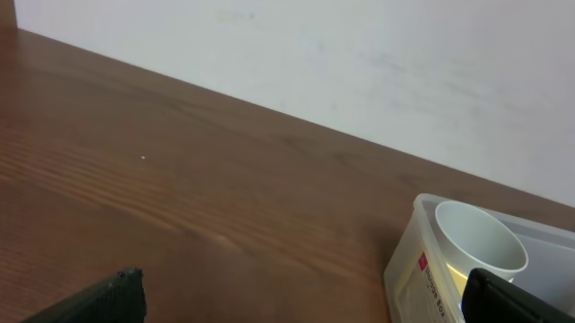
1. Depth of point 181,52 minus depth of point 29,225?
Roughly 31.0 cm
2. Depth of point 343,132 minus depth of the container seen at 402,268?
Roughly 33.0 cm
3. Depth of point 383,85 minus depth of point 88,211?
Roughly 25.1 cm
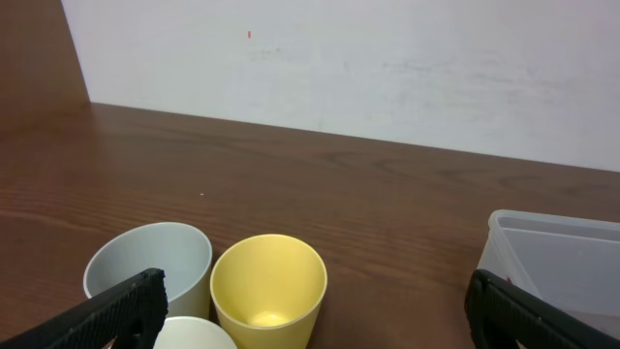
4. Depth of the white wall seen at 388,67 minus depth of point 215,276?
Roughly 32.7 cm
5. Depth of point 81,67 minus depth of point 523,319?
Roughly 55.9 cm
